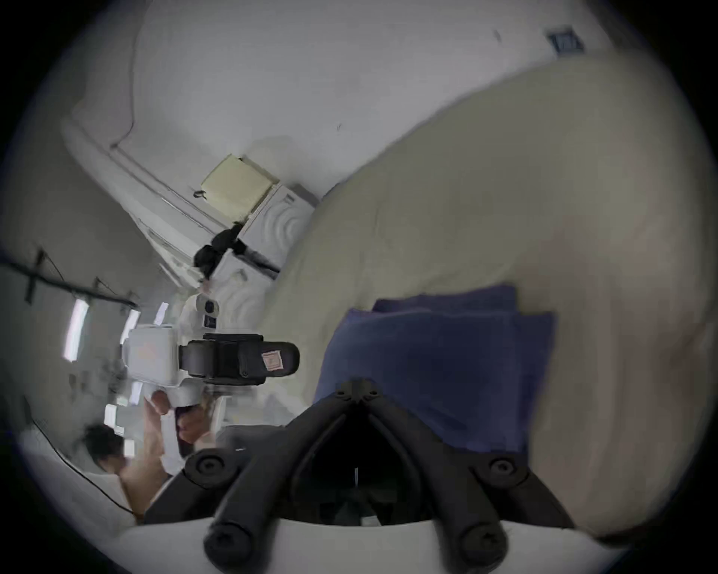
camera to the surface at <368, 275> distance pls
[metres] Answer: Roughly 0.336 m
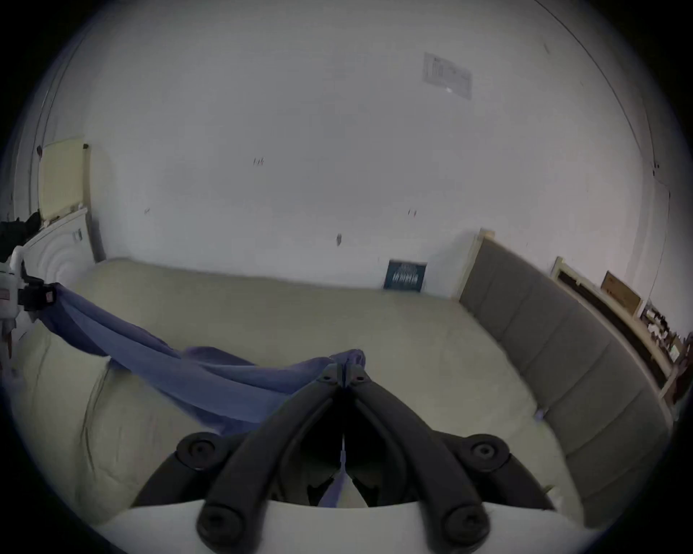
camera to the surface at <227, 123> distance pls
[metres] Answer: Roughly 0.549 m
